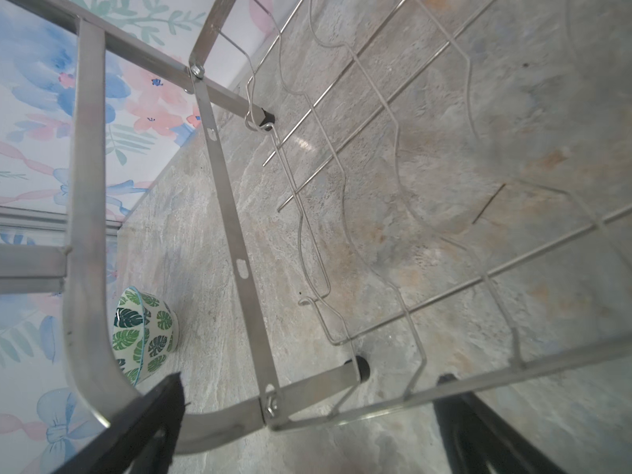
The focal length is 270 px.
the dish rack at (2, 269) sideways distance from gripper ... 10.2 cm left
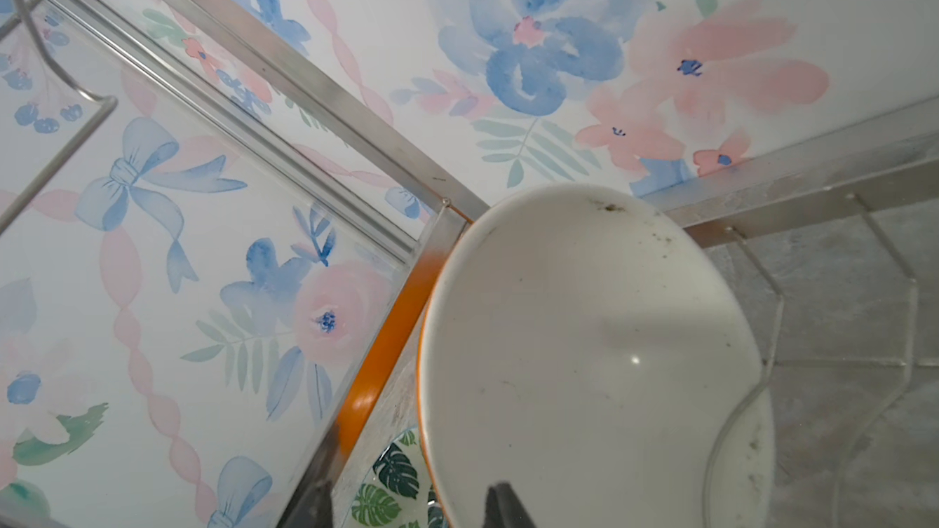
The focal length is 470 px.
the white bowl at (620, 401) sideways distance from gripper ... 7.2 cm right
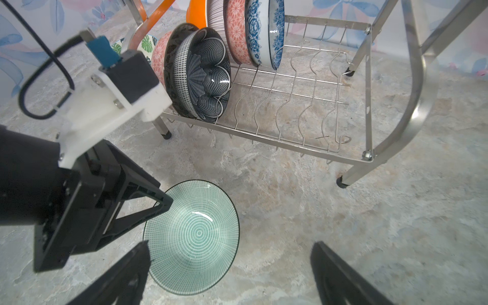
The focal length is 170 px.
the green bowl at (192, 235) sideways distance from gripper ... 5.3 cm left
